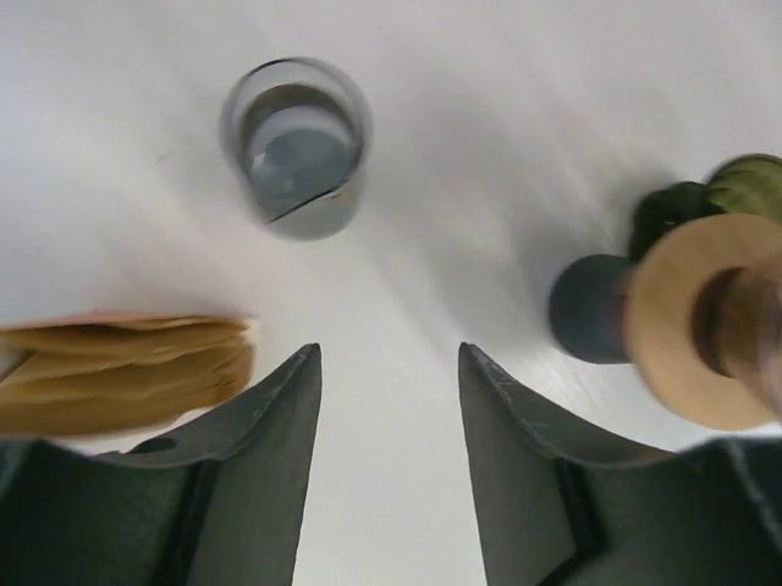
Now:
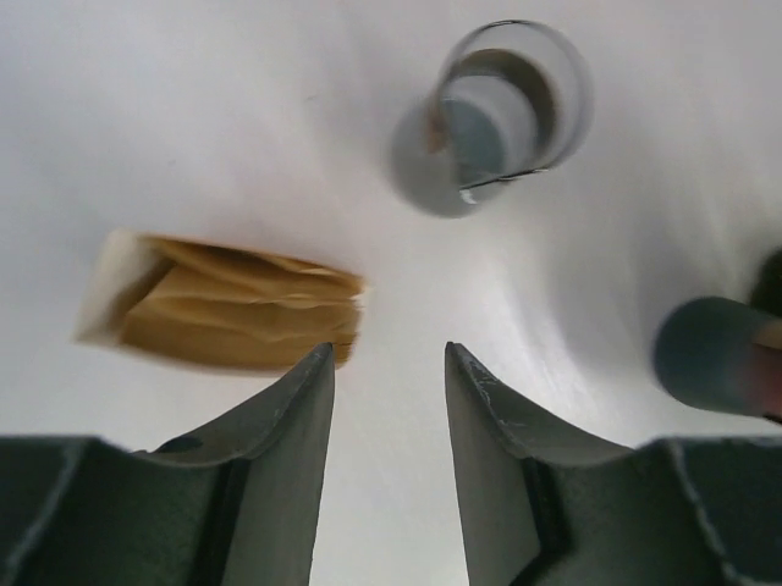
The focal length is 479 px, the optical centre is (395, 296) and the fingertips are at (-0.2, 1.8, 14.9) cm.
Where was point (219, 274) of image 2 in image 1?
[67, 350]
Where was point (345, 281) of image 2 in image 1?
[218, 323]
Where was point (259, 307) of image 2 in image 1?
[116, 370]
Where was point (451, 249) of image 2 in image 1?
[329, 268]
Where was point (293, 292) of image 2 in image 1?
[153, 348]
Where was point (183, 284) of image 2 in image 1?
[33, 368]
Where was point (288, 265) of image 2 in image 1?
[142, 325]
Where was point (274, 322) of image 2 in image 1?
[139, 381]
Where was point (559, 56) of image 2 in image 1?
[321, 74]
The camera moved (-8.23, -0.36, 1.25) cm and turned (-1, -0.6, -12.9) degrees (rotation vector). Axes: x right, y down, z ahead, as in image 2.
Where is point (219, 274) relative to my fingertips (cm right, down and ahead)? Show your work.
Match in image 1: (67, 350)
Lens distortion: small
Without the rotation = (67, 350) rotated by (1, 0.6, 12.9) degrees = (72, 268)
Disparity in x = 72 - 219 = -147 px
Pixels from centre = 72 - 395 = -323 px
Depth = (focal length * move right - pixels from centre * move ahead) / disparity = (479 * (-8.23) - (-323) * 1.25) / (-147) = (-3942.17 - (-403.75)) / (-147) = -3538.42 / (-147) = 24.1 cm
Right of the camera = (x - centre x) * depth / focal length = (219 - 395) * 24.1 / 479 = -8.9 cm
Down from the camera = (y - centre y) * depth / focal length = (274 - 296) * 24.1 / 479 = -1.1 cm
From the fingertips = (right, down, depth) - fingertips = (-8.9, -1.1, 24.1) - (-0.2, 1.8, 14.9) = (-8.7, -2.9, 9.2) cm
Between the fingers? no
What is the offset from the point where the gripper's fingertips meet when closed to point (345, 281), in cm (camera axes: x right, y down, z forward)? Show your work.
Match in image 1: (218, 323)
Lens distortion: small
Without the rotation = (218, 323) rotated by (1, 0.6, 12.9) degrees = (223, 275)
Disparity in x = 223 - 345 = -122 px
Pixels from centre = 223 - 395 = -172 px
Depth = (focal length * move right - pixels from centre * move ahead) / disparity = (479 * (-8.23) - (-172) * 1.25) / (-122) = (-3942.17 - (-215)) / (-122) = -3727.17 / (-122) = 30.6 cm
Right of the camera = (x - centre x) * depth / focal length = (345 - 395) * 30.6 / 479 = -3.2 cm
Down from the camera = (y - centre y) * depth / focal length = (281 - 296) * 30.6 / 479 = -1.0 cm
From the fingertips = (right, down, depth) - fingertips = (-3.2, -1.0, 30.6) - (-0.2, 1.8, 14.9) = (-3.0, -2.8, 15.7) cm
Between the fingers? no
